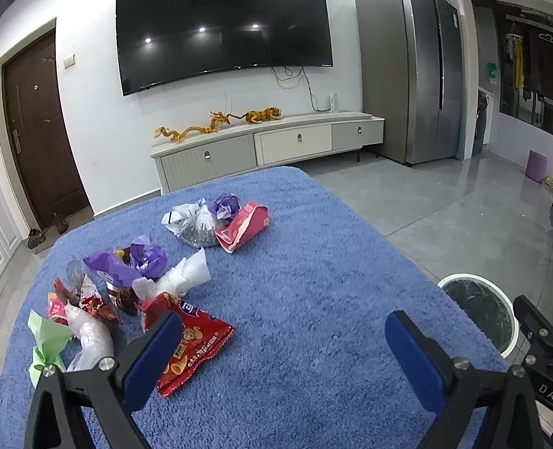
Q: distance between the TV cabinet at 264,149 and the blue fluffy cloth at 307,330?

Estimated: 148 cm.

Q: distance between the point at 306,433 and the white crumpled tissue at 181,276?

Estimated: 18 cm.

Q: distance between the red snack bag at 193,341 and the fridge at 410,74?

Estimated: 211 cm.

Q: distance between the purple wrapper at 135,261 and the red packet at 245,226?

Estimated: 14 cm.

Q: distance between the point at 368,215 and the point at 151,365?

Estimated: 128 cm.

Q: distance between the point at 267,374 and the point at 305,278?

Estimated: 11 cm.

